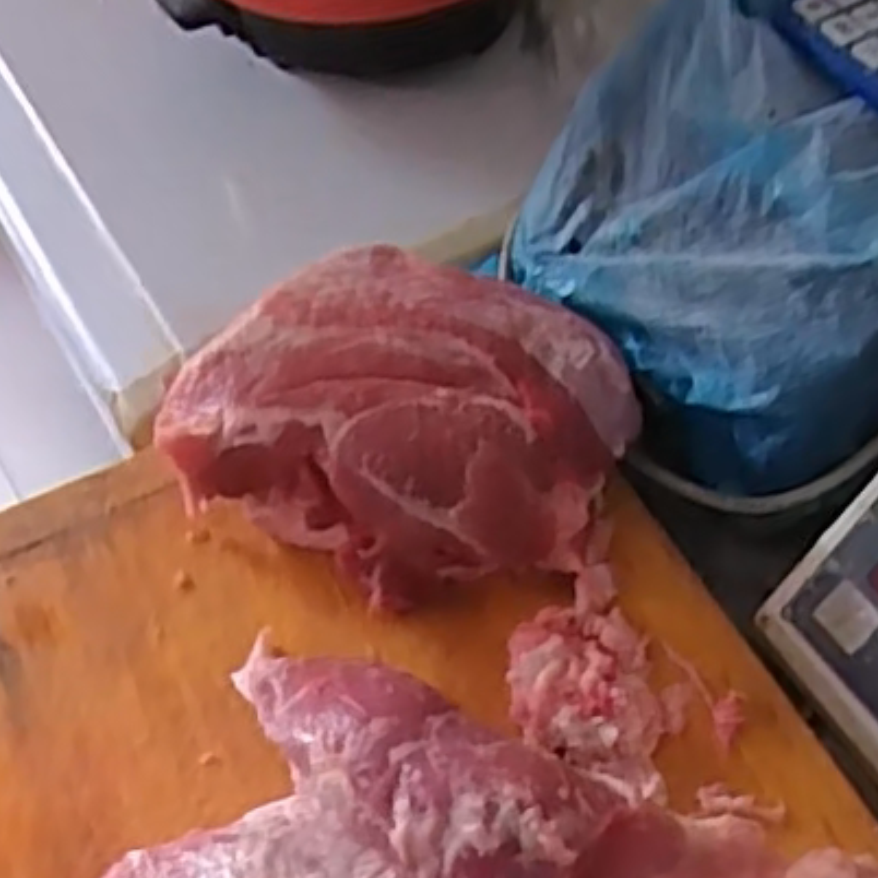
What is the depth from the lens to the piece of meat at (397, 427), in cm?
57.6
